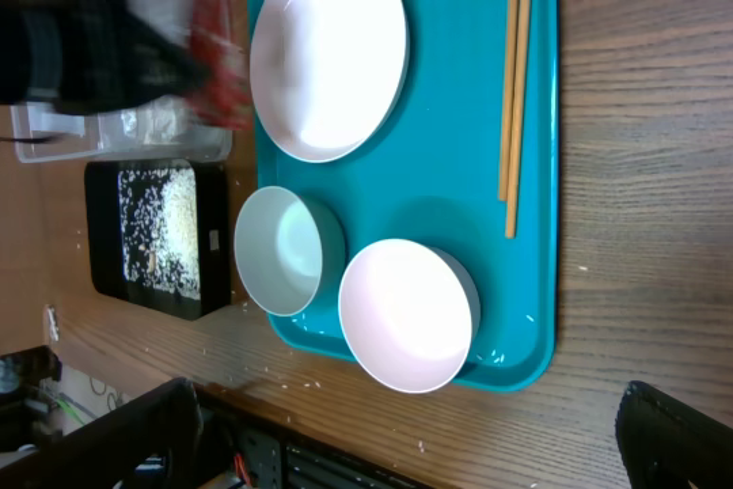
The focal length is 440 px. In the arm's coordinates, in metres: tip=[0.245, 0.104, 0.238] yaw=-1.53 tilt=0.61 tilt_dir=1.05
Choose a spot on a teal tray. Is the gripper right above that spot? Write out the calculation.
Teal tray: pixel (411, 188)
Spot straight below the gripper: (591, 257)
Error right in the image ≈ -0.146 m
Error up in the image ≈ 0.048 m
Image right, in the arm's axes = (cos(yaw), sin(yaw)) = (cos(-1.53), sin(-1.53)) = (0.041, -0.999)
Image up, in the arm's axes = (-sin(yaw), cos(yaw)) = (0.999, 0.041)
Move = error right * image right + error up * image up = -0.146 * (0.041, -0.999) + 0.048 * (0.999, 0.041) = (0.042, 0.148) m
Target = tip + move = (0.245, 0.104) + (0.042, 0.148) = (0.287, 0.252) m
Length of the move = sqrt(0.042^2 + 0.148^2) = 0.154 m
Lined up (within 0.02 m)? 0.154 >= 0.02, so no
